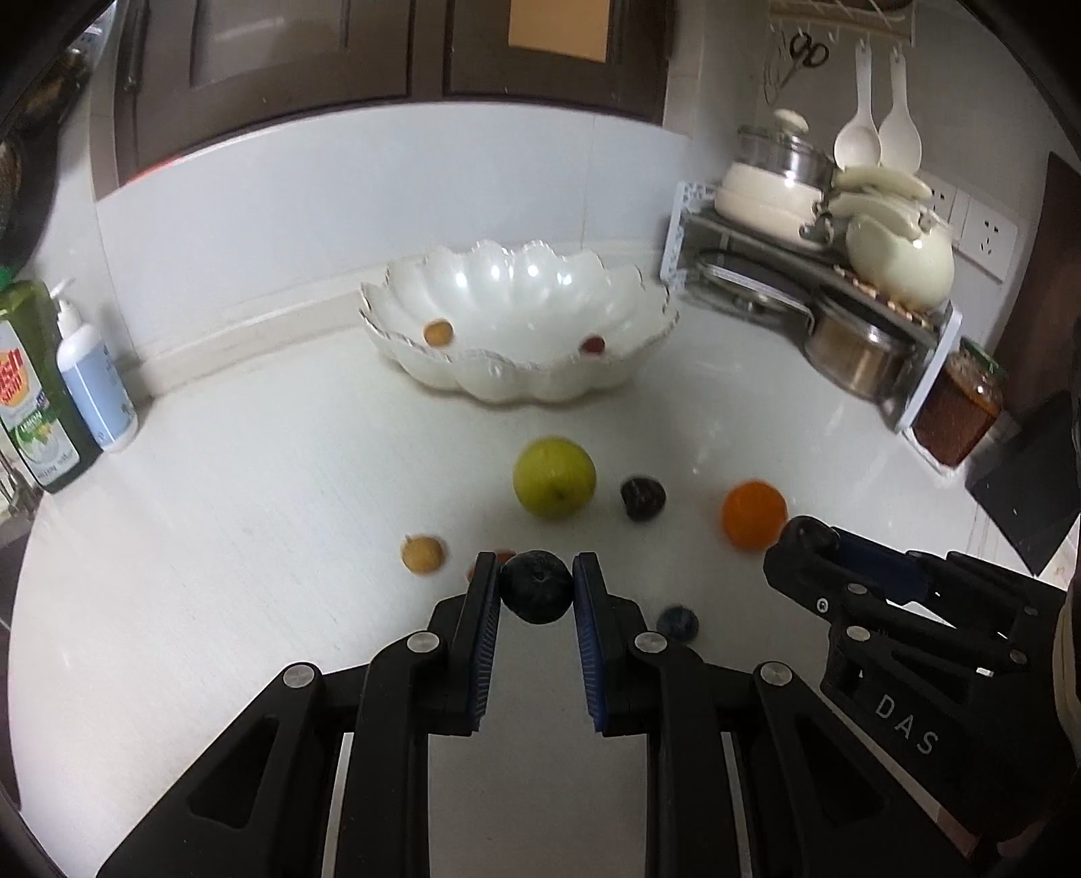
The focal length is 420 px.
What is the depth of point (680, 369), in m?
0.397
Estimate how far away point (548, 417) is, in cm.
32.6
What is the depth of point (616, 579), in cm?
22.5
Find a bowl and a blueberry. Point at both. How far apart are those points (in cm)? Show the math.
Bowl: at (540, 385), depth ≈ 28.3 cm
Blueberry: at (536, 586), depth ≈ 11.3 cm
Offset across the image ≈ 8.6 cm
Depth offset = 28.3 − 11.3 = 17.0 cm
Straight-line distance = √(offset across the image² + depth offset²) = √(8.6² + 17.0²) = 19.1 cm
